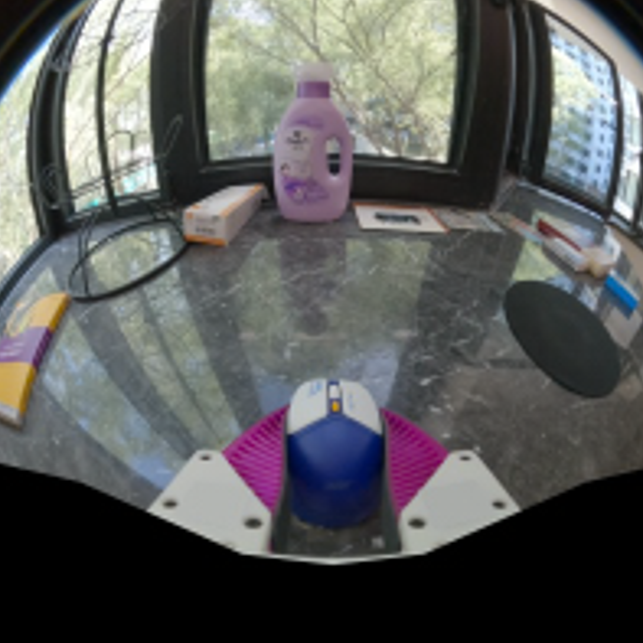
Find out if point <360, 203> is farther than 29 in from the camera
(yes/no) No.
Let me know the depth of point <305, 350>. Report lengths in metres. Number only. 0.255
